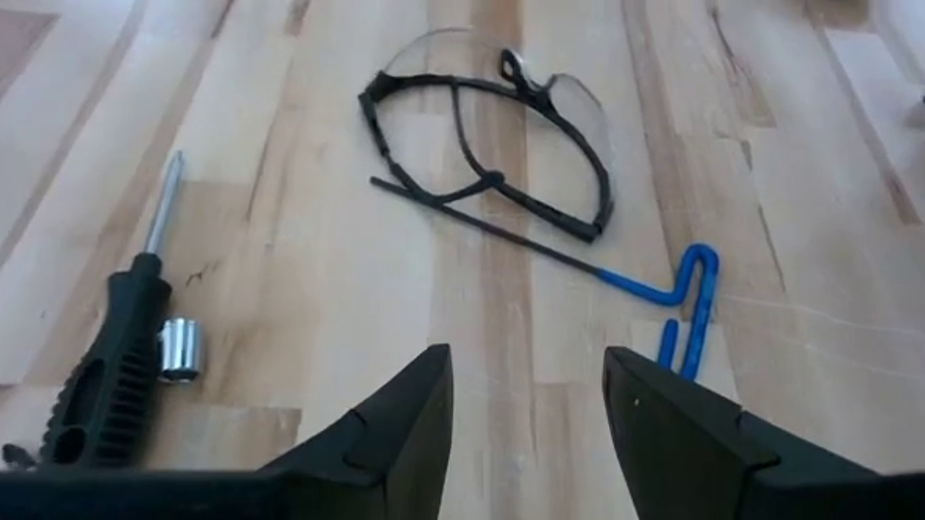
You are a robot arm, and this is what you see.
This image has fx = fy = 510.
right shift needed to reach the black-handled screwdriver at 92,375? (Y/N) N
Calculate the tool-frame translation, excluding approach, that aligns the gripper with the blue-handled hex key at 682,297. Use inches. right: 3.2 / down: 1.3
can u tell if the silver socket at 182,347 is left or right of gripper left
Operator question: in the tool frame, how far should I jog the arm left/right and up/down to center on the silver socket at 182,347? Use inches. left: 4.8 / down: 1.3
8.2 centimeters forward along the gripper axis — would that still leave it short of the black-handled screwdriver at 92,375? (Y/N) N
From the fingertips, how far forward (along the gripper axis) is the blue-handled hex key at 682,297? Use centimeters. 11.9
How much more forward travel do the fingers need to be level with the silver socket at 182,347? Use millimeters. 70
